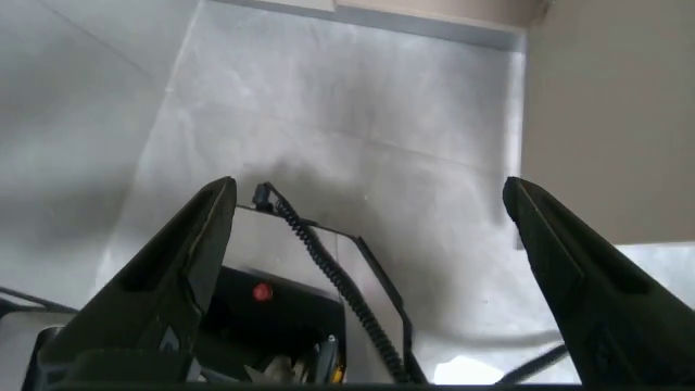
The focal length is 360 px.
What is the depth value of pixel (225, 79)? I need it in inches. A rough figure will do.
The depth is 36 inches.
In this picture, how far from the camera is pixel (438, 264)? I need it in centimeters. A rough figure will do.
Roughly 74 centimeters from the viewpoint.
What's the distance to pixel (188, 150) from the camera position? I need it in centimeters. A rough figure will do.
Estimated at 91 centimeters.
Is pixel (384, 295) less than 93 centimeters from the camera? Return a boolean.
true
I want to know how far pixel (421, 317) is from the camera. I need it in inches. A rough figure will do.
It's roughly 29 inches from the lens.
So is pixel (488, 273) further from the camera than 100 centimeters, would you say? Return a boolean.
false
